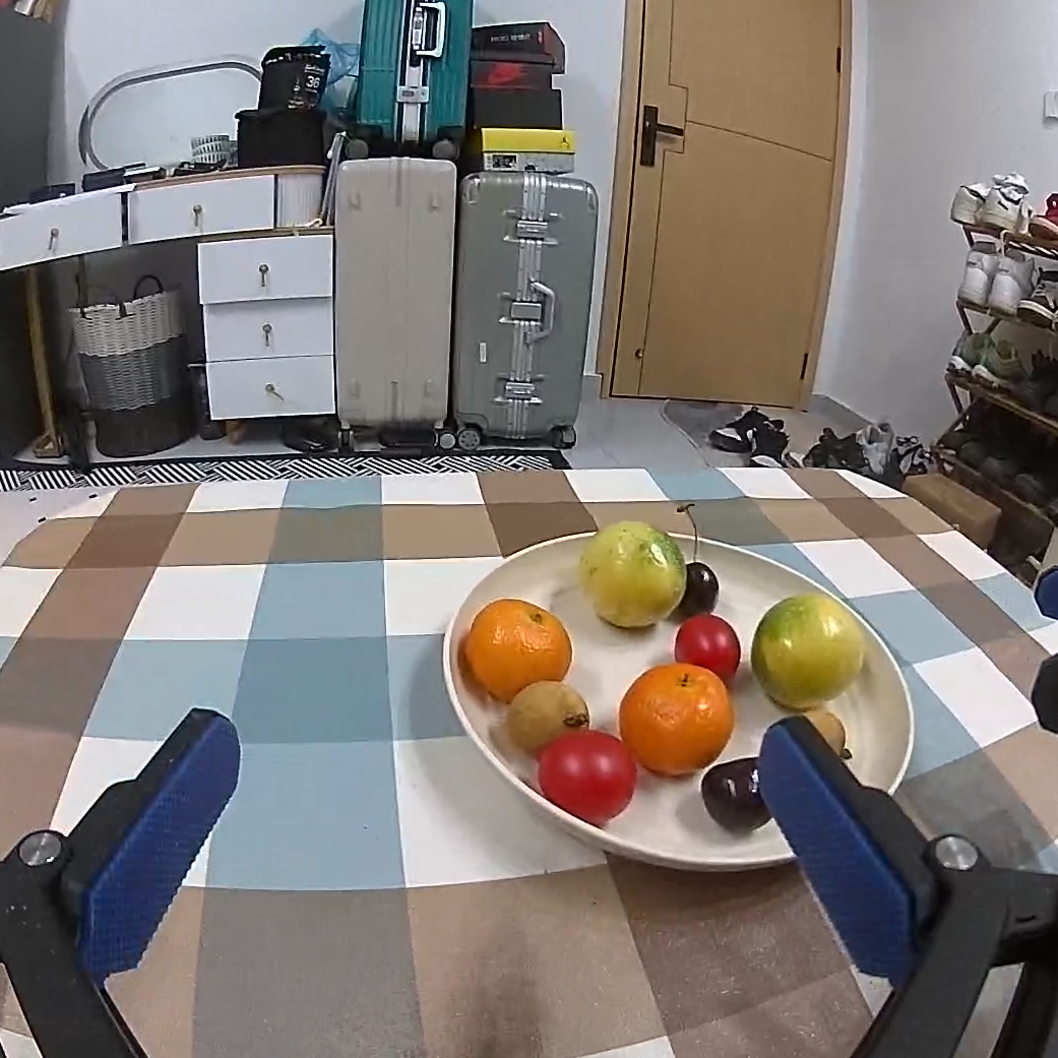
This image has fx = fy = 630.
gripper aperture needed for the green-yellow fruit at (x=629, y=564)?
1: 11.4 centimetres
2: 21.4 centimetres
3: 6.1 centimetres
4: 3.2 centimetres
3: 6.1 centimetres
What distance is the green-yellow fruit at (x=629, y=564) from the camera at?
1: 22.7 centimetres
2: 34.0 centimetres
2: 34.0 centimetres
